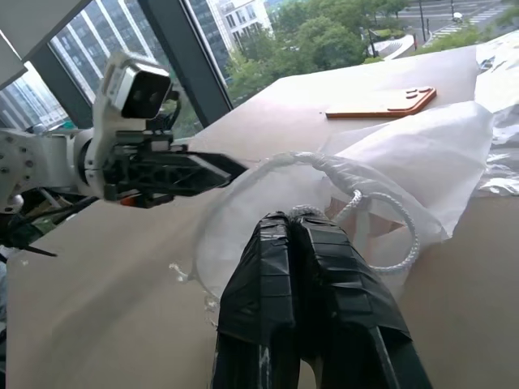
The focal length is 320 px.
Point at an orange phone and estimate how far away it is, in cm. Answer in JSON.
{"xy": [401, 103], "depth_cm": 42.2}
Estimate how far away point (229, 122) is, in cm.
73.4
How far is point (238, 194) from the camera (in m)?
0.159
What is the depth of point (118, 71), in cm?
22.5
